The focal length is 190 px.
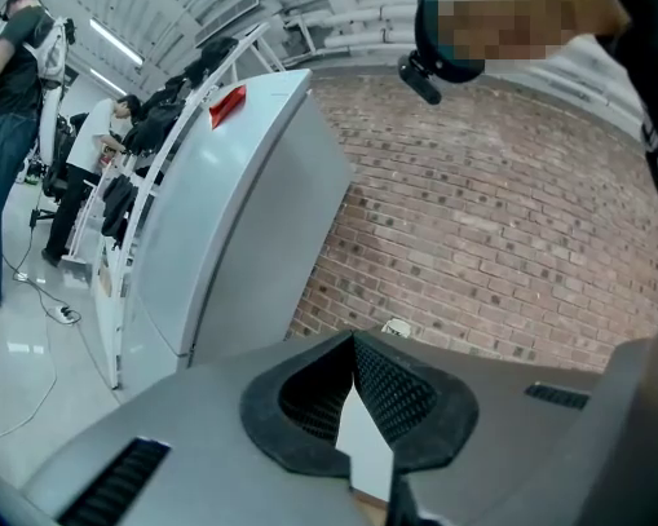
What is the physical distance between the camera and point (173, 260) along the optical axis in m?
0.47

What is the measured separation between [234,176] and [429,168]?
33.05 inches

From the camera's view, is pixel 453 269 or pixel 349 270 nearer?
pixel 453 269

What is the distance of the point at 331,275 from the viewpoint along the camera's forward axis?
3.058 feet

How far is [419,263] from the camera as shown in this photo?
30.56 inches

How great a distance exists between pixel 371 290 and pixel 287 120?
2.340 ft

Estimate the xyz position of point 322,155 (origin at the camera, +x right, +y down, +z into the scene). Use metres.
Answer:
(-0.028, -0.374, 0.620)

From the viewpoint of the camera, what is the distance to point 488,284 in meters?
0.65

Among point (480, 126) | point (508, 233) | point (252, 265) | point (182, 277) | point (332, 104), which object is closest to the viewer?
point (182, 277)

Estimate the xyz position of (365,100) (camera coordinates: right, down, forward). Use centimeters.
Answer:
(21.5, -104.5, 98.4)

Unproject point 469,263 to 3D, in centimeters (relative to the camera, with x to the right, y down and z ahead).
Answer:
(57.7, 1.4, 68.9)

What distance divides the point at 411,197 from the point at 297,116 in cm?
60.6

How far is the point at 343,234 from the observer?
0.93 meters

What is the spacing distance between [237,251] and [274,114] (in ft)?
1.19

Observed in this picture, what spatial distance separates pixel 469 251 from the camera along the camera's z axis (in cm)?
69.2

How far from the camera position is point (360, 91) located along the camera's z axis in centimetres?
101.0

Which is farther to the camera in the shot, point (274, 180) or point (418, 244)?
point (418, 244)

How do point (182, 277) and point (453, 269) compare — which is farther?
point (453, 269)

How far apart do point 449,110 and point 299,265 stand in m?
1.15

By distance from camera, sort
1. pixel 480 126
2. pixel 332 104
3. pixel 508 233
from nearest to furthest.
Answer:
pixel 508 233 < pixel 480 126 < pixel 332 104

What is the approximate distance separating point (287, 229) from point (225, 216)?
240 millimetres

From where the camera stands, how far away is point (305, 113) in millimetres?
469

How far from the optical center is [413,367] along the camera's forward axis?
69 millimetres
